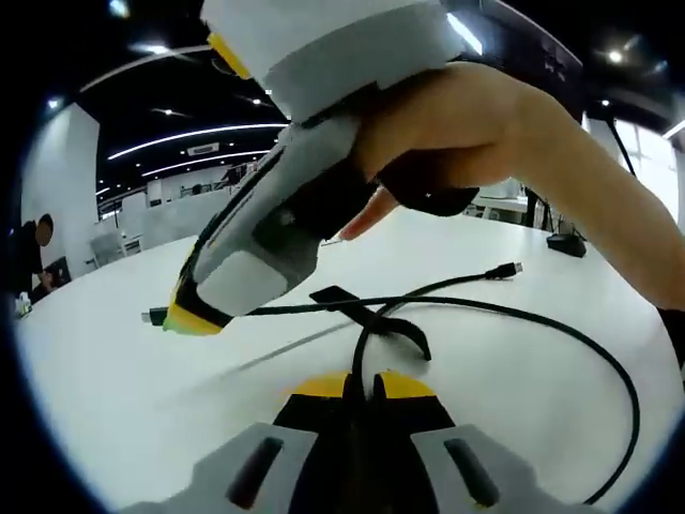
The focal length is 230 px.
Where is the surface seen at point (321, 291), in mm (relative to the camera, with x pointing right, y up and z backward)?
(-42, -29, -245)

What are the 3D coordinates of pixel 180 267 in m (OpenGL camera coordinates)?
(-0.369, -0.004, -0.356)

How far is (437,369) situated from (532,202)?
0.900 m

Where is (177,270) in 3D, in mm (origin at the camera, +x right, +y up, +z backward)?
(-364, -10, -341)

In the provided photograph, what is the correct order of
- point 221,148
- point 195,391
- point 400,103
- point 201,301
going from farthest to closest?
1. point 221,148
2. point 195,391
3. point 201,301
4. point 400,103

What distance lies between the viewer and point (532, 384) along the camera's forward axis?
0.318 ft

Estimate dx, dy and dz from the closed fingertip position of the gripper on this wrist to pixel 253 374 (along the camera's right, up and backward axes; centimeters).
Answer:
(-7.0, -2.4, -0.4)

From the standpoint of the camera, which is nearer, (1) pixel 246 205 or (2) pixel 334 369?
(1) pixel 246 205

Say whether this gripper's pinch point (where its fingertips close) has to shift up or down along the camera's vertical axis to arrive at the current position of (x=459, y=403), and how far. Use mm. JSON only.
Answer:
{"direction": "down", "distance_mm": 27}

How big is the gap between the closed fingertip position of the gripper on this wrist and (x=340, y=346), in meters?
0.038

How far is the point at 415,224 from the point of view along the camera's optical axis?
23.00 inches

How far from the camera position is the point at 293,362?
5.61 inches

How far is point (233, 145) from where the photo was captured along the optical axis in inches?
192.25

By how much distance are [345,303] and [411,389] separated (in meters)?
0.132

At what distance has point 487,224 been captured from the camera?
0.585m

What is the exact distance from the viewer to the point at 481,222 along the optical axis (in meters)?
0.617

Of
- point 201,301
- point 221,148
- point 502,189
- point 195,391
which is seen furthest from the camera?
point 221,148

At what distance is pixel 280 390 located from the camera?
11.8 cm

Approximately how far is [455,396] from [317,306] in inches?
5.64

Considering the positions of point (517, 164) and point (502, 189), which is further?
point (502, 189)

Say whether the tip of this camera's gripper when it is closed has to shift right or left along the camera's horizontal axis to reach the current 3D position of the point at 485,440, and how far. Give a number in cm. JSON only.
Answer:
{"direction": "right", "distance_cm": 4.2}

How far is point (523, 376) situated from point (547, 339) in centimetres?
5.3

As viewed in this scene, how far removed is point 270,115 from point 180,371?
222.30 inches

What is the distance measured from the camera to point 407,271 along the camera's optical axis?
0.943 feet

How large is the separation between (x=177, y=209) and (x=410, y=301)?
103.5 centimetres

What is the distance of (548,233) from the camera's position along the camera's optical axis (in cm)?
48.0

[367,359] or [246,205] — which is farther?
[367,359]
